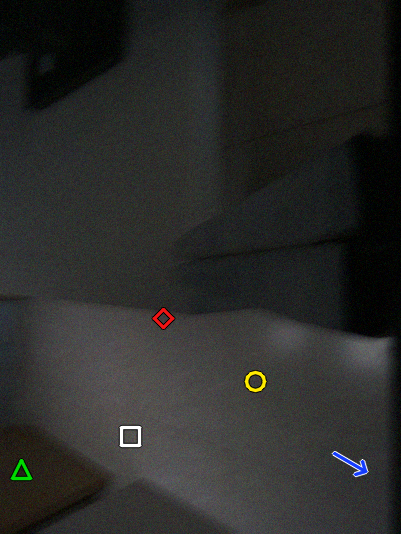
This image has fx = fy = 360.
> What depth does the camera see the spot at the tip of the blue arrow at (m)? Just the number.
1.02
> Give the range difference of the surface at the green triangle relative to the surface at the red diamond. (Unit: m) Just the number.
0.28
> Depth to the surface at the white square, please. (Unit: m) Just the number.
1.77
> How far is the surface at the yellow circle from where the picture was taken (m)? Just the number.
1.28
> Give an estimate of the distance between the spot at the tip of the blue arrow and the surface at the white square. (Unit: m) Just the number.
1.16
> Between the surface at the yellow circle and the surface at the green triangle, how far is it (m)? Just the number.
1.51
